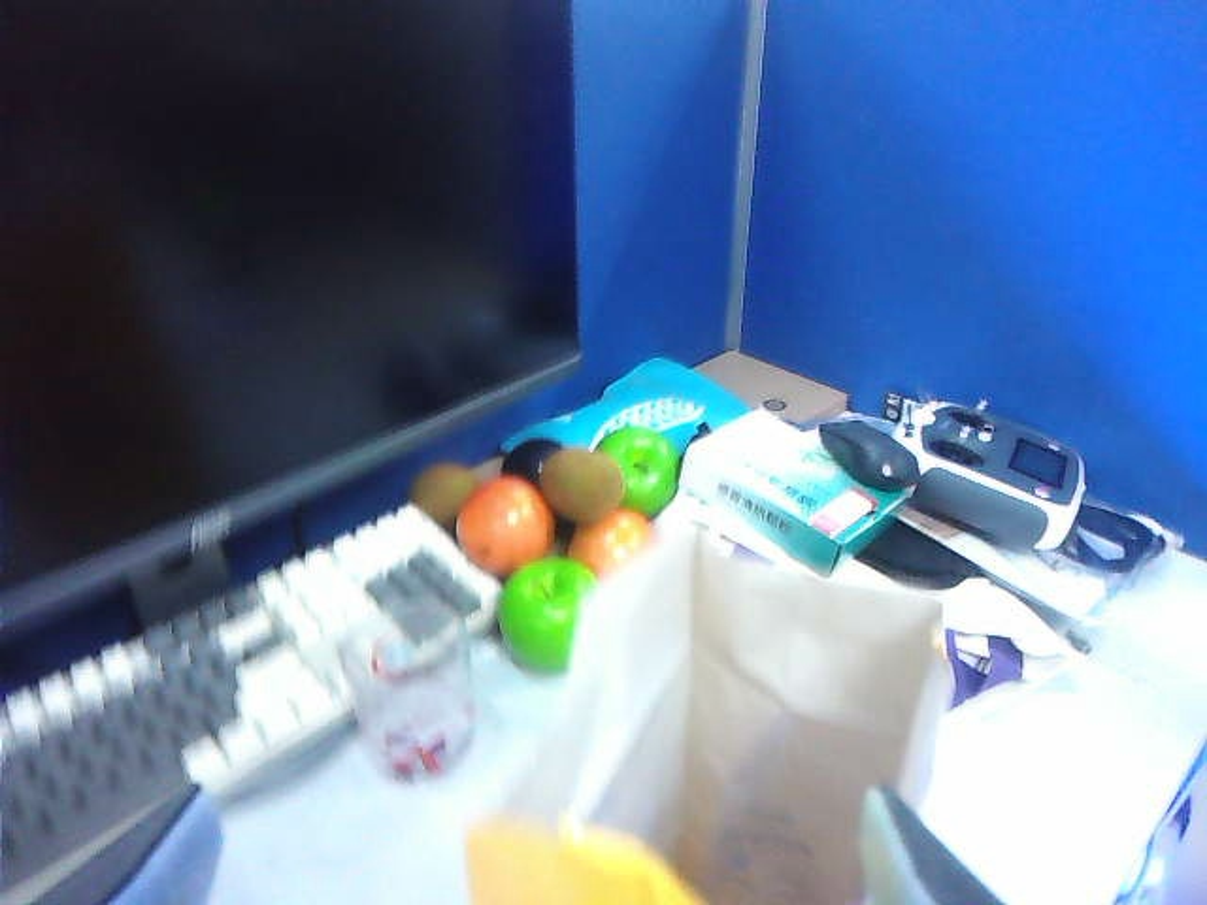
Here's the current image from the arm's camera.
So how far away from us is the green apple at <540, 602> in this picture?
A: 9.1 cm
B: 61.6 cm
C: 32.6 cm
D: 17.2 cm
B
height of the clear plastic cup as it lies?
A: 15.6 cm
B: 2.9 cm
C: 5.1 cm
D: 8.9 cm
D
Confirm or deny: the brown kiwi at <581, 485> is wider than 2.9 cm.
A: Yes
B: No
A
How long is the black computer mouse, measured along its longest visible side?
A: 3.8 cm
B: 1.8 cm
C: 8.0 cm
C
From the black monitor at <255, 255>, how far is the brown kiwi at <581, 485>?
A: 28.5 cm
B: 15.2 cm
A
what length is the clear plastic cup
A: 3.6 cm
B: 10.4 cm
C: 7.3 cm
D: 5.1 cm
B
